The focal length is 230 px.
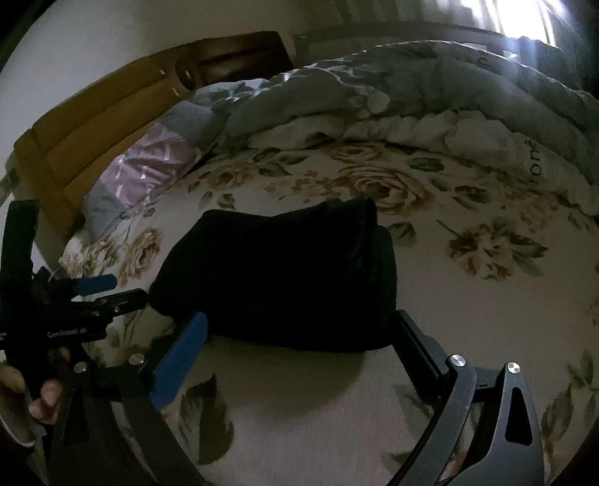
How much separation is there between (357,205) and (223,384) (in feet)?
0.66

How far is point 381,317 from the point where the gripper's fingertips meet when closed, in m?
0.06

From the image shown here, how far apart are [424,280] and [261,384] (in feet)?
0.62

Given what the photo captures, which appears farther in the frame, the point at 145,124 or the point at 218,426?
the point at 145,124

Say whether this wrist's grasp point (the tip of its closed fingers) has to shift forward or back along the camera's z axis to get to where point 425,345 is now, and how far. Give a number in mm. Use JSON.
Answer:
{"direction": "back", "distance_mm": 50}

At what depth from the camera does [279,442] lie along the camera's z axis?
0.433ft

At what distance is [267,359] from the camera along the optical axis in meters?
0.19

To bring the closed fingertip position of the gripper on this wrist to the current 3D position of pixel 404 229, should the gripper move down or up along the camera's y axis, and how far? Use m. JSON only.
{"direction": "up", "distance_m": 0.059}

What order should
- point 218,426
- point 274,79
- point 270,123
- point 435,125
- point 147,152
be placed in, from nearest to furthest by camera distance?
1. point 218,426
2. point 435,125
3. point 270,123
4. point 147,152
5. point 274,79

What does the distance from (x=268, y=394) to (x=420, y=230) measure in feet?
0.83

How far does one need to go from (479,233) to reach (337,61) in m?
0.68

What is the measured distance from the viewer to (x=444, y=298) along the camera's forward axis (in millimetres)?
191

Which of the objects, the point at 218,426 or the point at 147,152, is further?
the point at 147,152

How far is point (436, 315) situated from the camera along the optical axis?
181 mm

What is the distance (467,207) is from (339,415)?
31.4 cm

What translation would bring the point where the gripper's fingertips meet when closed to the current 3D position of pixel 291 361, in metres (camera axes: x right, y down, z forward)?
(-0.007, 0.064, 0.056)

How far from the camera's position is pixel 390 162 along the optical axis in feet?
1.31

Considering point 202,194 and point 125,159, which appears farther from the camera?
point 125,159

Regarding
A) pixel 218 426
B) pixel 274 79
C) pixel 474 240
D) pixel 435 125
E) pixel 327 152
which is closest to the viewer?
pixel 218 426

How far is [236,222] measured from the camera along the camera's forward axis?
0.26 m

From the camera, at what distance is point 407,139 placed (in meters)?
0.41

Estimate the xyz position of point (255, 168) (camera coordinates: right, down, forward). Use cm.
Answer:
(-9.9, -18.7, 52.2)

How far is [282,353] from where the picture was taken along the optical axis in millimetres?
193

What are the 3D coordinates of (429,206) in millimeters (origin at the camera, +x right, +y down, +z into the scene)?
(189, -59, 289)

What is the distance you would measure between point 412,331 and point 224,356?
7.07 inches

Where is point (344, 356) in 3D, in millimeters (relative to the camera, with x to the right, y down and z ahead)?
(40, 93, 178)

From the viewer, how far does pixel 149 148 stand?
0.63 meters
